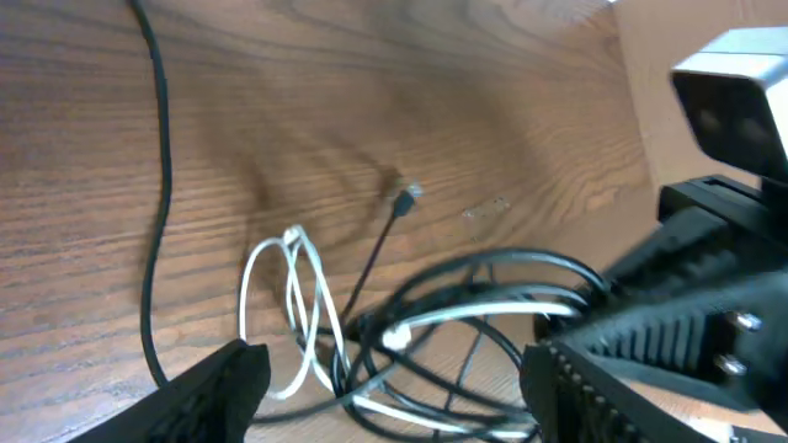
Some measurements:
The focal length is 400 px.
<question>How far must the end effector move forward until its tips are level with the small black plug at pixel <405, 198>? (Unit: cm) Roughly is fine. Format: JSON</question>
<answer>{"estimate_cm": 27}</answer>
